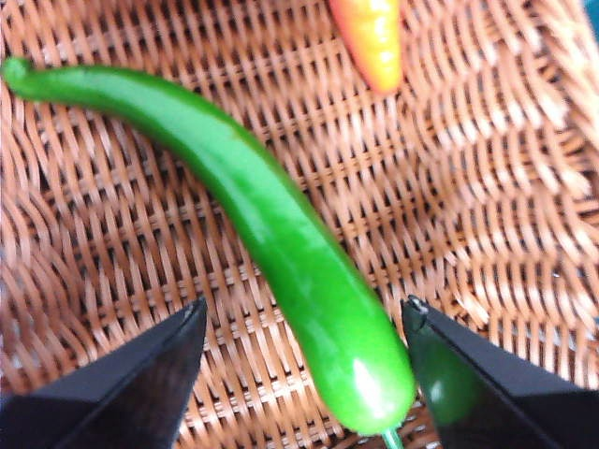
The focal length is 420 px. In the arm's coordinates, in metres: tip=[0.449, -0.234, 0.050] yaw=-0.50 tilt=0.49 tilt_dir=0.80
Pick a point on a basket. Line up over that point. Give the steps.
Basket: at (487, 186)
Going straight down, the gripper lands at: (306, 310)
Error right in the image ≈ 0.063 m
Error up in the image ≈ 0.041 m
Image right, in the arm's axes = (cos(yaw), sin(yaw)) = (cos(-0.50), sin(-0.50)) = (0.878, -0.479)
Image up, in the arm's axes = (-sin(yaw), cos(yaw)) = (0.479, 0.878)
Move = error right × image right + error up × image up = 0.063 × (0.878, -0.479) + 0.041 × (0.479, 0.878) = (0.075, 0.006) m
Target = tip + move = (0.449, -0.234) + (0.075, 0.006) = (0.524, -0.228) m
Length of the move = √(0.075² + 0.006²) = 0.075 m
Already lined up (within 0.02 m)? 0.075 ≥ 0.02, so no
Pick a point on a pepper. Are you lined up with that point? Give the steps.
Pepper: at (272, 235)
Going straight down, the gripper lands at: (306, 310)
Error right in the image ≈ -0.012 m
Error up in the image ≈ 0.023 m
Image right, in the arm's axes = (cos(yaw), sin(yaw)) = (cos(-0.50), sin(-0.50)) = (0.878, -0.479)
Image up, in the arm's axes = (-sin(yaw), cos(yaw)) = (0.479, 0.878)
Move = error right × image right + error up × image up = -0.012 × (0.878, -0.479) + 0.023 × (0.479, 0.878) = (0.000, 0.026) m
Target = tip + move = (0.449, -0.234) + (0.000, 0.026) = (0.449, -0.208) m
Length of the move = √(0.000² + 0.026²) = 0.026 m
Lined up (within 0.02 m)? 0.026 ≥ 0.02, so no
